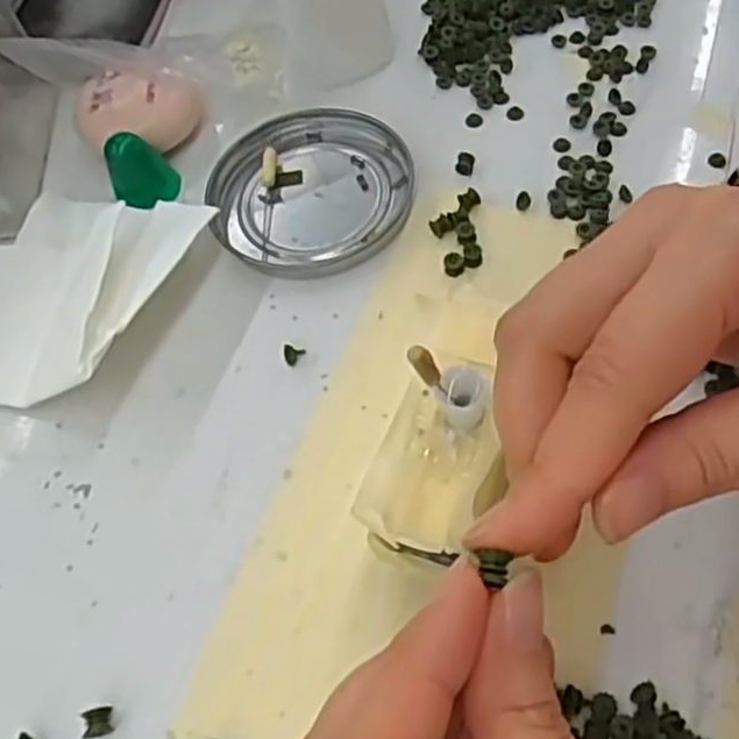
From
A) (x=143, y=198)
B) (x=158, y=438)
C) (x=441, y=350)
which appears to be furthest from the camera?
(x=143, y=198)

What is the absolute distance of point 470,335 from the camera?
0.825 ft

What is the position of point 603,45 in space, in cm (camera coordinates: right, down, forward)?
(10.6, -14.7, 34.5)

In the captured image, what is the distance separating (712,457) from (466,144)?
0.204 m

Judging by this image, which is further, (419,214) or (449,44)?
(449,44)

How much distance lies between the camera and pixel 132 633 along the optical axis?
26.5 centimetres

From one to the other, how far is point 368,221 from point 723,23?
0.625 ft

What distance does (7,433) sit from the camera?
305 millimetres

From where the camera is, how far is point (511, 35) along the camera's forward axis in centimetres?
35.3

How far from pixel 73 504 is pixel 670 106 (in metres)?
0.269

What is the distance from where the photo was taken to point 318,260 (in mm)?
314

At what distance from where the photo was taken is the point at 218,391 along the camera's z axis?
30.0 centimetres

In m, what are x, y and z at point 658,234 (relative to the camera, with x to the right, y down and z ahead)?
(0.063, -0.029, 0.168)

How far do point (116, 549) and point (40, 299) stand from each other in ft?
0.326

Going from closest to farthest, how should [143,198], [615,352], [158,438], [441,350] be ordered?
[615,352] → [441,350] → [158,438] → [143,198]

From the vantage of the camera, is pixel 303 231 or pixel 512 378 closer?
pixel 512 378

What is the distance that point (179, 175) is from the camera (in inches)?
13.78

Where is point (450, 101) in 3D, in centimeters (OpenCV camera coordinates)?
(3.6, -11.7, 34.5)

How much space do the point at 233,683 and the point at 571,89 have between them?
0.257 metres

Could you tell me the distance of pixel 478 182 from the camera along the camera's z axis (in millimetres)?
321

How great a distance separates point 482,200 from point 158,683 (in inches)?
7.61

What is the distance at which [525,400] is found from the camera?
17.1 cm

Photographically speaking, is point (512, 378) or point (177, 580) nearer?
point (512, 378)
